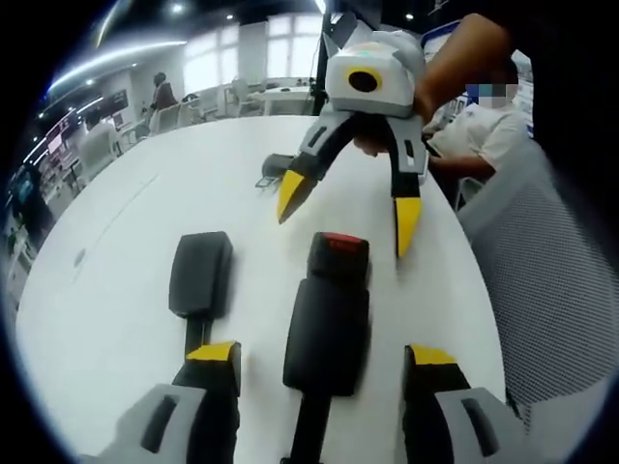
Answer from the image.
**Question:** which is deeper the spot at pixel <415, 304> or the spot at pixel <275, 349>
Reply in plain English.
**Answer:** The spot at pixel <415, 304> lies farther out.

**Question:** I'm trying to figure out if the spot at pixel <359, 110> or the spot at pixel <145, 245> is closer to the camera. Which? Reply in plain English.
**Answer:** The closer one is the spot at pixel <359, 110>.

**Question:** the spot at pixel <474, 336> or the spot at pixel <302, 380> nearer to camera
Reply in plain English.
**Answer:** The closer one is the spot at pixel <302, 380>.

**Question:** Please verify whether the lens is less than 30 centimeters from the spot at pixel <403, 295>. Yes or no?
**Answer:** yes

